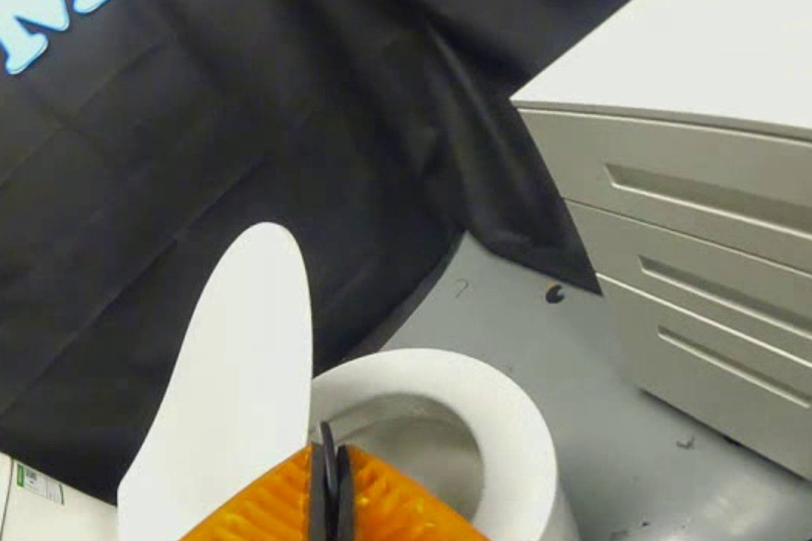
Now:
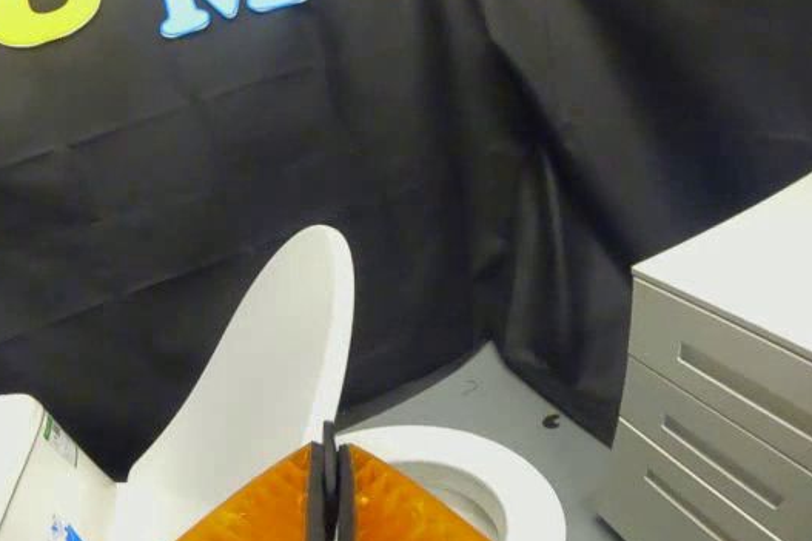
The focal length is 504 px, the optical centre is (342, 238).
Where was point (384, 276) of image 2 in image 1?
[328, 208]
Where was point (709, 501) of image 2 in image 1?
[744, 345]
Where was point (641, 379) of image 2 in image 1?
[593, 223]
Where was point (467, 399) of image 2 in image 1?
[464, 300]
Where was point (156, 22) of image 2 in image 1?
[0, 64]
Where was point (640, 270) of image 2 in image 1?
[521, 99]
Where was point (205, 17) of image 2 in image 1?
[42, 39]
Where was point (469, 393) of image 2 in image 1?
[463, 293]
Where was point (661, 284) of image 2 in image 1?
[553, 105]
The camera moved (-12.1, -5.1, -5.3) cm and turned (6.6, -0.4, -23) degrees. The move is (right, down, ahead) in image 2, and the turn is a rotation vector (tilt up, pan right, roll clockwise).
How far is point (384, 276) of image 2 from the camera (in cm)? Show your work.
Same point in image 1: (328, 208)
Lens distortion: small
With the camera's turn undone = (328, 208) rotated by (-6.6, 0.4, 23) degrees = (333, 262)
Shift in x = 333 - 384 = -51 px
Pixels from centre = 333 - 342 = -9 px
Depth = (focal length * move right - pixels from centre * move ahead) / shift = (504 * (-12.1) - (-9) * (-5.3)) / (-51) = (-6098.4 - 47.7) / (-51) = -6146.1 / (-51) = 120.5 cm
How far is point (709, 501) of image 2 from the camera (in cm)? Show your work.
Same point in image 1: (744, 345)
Lens distortion: too large to triangulate
Depth by eye ~ 38.7 cm
